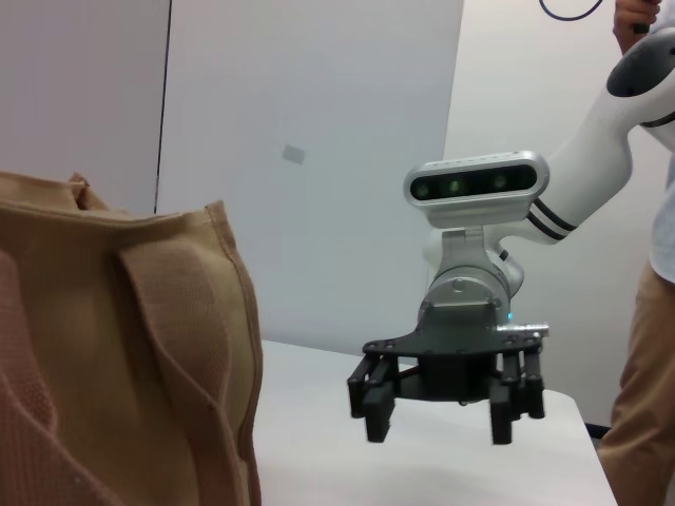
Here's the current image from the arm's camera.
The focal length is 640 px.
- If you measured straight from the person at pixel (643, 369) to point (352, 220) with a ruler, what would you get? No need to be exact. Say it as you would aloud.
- sixty-three centimetres
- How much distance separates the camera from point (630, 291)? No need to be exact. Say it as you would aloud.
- one hundred eighty-seven centimetres
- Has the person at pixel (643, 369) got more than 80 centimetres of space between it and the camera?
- yes
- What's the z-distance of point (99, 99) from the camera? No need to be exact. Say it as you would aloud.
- eighty centimetres
